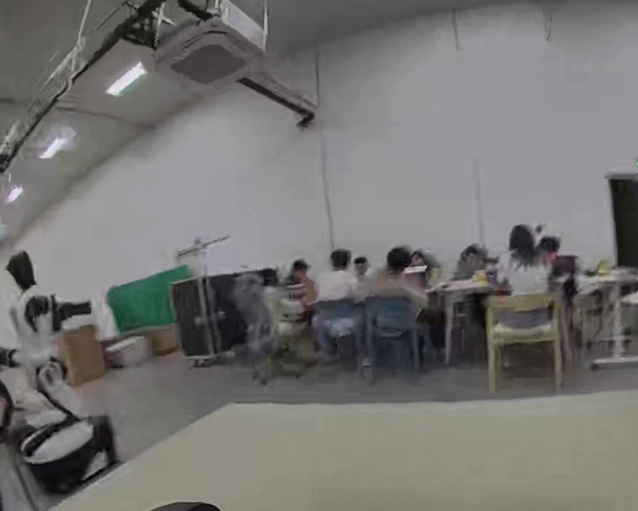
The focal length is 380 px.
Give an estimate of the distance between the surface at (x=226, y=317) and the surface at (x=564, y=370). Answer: I get 475.1 cm.
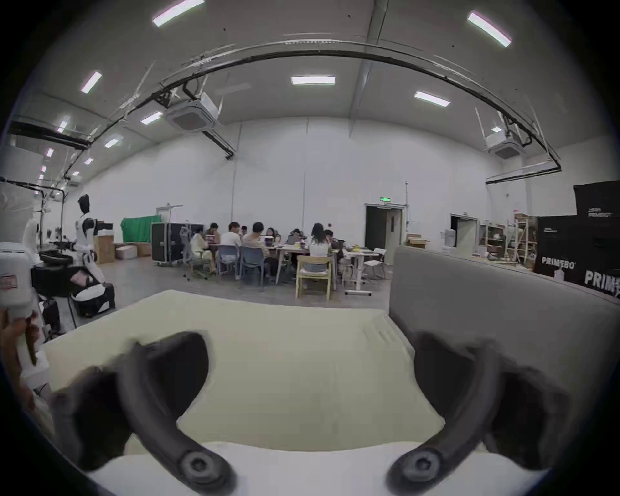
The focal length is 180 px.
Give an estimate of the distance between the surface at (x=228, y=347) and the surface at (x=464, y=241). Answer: I get 945.3 cm.
